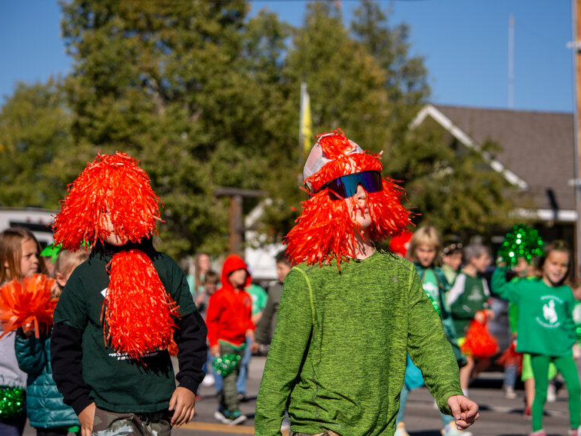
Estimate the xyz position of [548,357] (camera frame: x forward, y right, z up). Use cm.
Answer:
(737, 240, -130)

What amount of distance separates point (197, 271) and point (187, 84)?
18108mm

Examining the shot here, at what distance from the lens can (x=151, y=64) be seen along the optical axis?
29551mm

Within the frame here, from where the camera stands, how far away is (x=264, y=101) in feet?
103

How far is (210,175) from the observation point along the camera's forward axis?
31235 mm

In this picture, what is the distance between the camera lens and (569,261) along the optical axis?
748 cm

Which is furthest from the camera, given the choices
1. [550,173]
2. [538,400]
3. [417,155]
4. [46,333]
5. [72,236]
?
[550,173]

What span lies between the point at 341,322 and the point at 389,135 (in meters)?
15.6

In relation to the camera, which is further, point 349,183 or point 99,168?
point 99,168

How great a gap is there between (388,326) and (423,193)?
49.5 feet

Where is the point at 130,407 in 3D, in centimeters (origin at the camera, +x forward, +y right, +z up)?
(340, -68, -81)

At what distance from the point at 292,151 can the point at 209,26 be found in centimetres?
575

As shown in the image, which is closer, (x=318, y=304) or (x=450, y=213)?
(x=318, y=304)

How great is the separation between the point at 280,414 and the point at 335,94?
30.9 metres

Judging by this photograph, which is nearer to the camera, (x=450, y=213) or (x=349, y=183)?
(x=349, y=183)

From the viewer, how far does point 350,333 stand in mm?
2939

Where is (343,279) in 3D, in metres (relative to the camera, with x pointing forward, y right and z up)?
(2.97, 0.20, -0.23)

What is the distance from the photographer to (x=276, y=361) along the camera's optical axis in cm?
290

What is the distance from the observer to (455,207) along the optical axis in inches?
708

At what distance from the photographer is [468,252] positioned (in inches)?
446

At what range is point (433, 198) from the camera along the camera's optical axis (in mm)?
17876

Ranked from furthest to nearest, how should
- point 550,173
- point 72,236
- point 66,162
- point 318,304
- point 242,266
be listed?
point 66,162, point 550,173, point 242,266, point 72,236, point 318,304

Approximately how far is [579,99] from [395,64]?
28.3 meters
